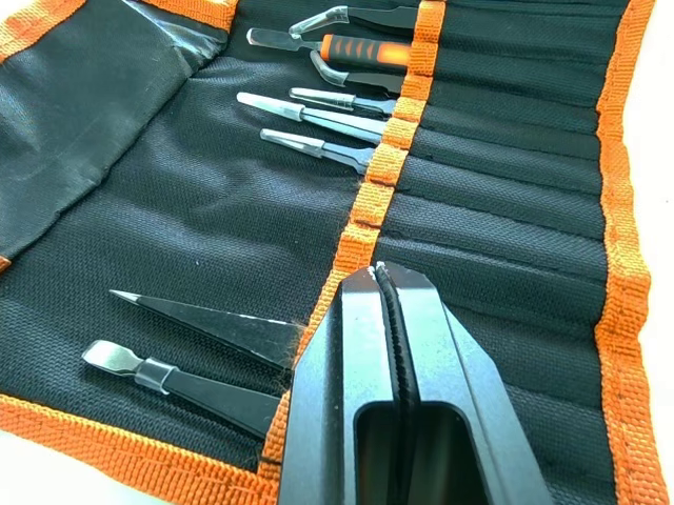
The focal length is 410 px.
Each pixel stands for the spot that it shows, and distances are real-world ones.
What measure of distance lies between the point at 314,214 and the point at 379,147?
0.033m

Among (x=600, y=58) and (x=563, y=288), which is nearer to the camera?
(x=563, y=288)

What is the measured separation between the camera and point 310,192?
13.4 cm

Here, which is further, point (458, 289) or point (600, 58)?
point (600, 58)

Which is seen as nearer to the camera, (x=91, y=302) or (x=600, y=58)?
(x=91, y=302)

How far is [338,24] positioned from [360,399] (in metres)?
0.154

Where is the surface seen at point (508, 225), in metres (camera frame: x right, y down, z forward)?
(0.051, -0.007, 0.121)

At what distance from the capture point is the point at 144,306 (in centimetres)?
11.3

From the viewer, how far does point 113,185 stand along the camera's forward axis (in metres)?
0.139

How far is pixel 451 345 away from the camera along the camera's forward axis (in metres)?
0.067

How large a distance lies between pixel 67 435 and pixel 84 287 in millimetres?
41

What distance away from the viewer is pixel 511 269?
0.364 ft

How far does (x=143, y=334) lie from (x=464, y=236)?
3.66 inches

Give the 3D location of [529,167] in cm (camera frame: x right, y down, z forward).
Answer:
(6.2, -2.7, 13.3)

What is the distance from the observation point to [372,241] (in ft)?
0.391

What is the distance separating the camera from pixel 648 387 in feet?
0.323

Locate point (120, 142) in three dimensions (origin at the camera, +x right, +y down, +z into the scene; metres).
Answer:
(-0.077, -0.039, 0.145)

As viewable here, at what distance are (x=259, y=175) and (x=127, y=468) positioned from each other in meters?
0.091

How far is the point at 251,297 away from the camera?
11.6 cm

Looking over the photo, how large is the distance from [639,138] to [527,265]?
66 mm

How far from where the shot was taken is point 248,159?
0.145m
